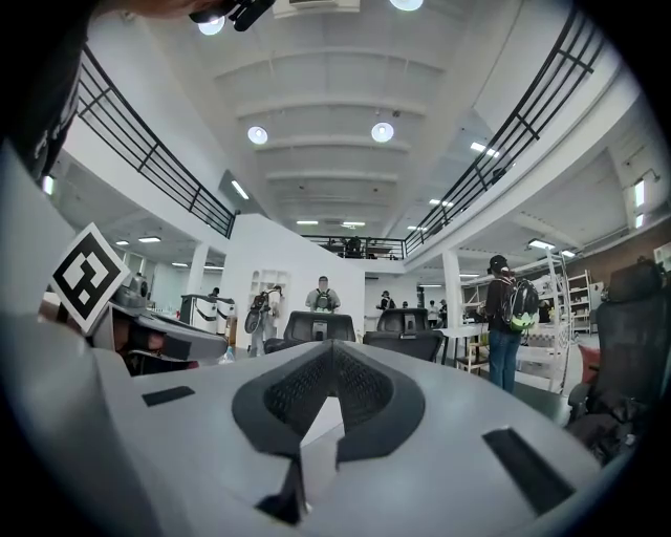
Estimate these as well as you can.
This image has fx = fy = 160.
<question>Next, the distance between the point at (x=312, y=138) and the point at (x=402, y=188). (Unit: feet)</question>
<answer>11</answer>
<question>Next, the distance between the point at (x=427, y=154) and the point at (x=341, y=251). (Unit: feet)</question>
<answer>13</answer>
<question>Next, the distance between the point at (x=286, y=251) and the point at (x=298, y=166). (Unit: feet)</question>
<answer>11</answer>
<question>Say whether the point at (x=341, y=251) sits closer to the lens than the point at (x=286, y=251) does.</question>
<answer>no</answer>
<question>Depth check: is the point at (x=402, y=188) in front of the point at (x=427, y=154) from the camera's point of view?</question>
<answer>no</answer>
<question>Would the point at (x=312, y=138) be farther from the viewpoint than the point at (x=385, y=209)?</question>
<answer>no</answer>
